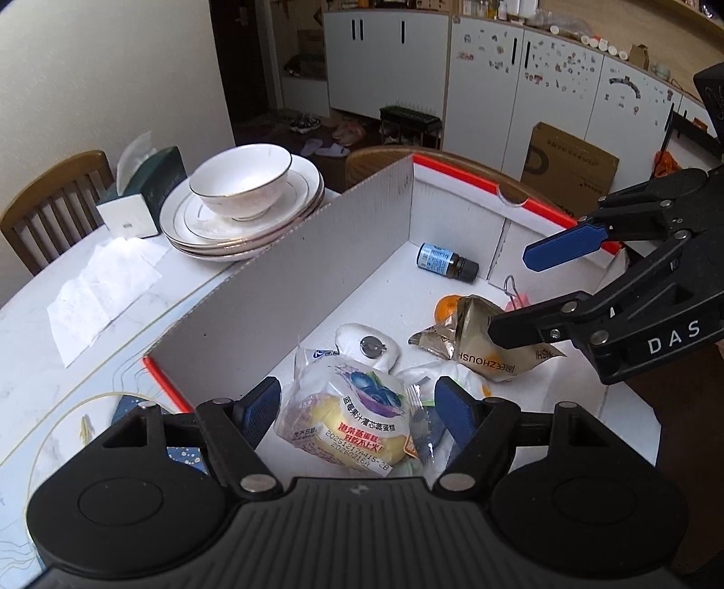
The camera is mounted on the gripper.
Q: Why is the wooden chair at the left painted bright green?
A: It isn't green; the chair at the left is brown wood.
Q: Estimate the depth separation of the cardboard box at x=316, y=253 relative to the blueberry cake packet at x=348, y=419. No need to be exact. Write numbers in words.
A: Twelve centimetres.
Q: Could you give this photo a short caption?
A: A black gripper reaches over an open white box of snacks and small items on a dining table.
Q: Kindly provide the distance between the blueberry cake packet at x=348, y=419 and the cardboard box at x=316, y=253. No need to be exact. Write numbers in words.
A: Fifteen centimetres.
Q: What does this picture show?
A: It shows a black gripper over an open box holding wrapped snacks, a small bottle and other items, on a table with stacked plates, a bowl and a tissue box, with white cabinets in the background.
